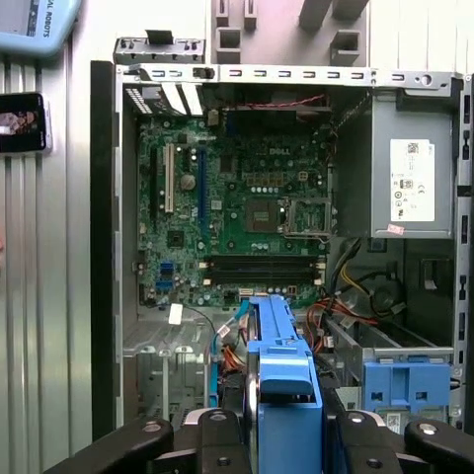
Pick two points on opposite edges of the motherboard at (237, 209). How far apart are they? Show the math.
True span ≈ 24.4 cm
Opposite edges: (140, 208), (333, 210)
Apparent span = sqrt((333 - 140)^2 + (210 - 208)^2) = 193 px
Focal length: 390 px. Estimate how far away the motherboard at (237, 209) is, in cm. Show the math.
Distance from the camera = focal length * true span / apparent span = 390 * 24.4 / 193 = 49.3 cm
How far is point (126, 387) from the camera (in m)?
0.387
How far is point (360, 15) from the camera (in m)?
0.517
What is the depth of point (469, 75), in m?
0.360
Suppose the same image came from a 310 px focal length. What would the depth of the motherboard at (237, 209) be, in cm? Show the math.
Distance from the camera = focal length * true span / apparent span = 310 * 24.4 / 193 = 39.2 cm
